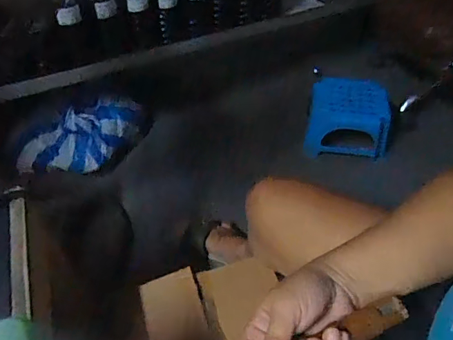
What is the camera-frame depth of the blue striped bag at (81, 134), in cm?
115.2
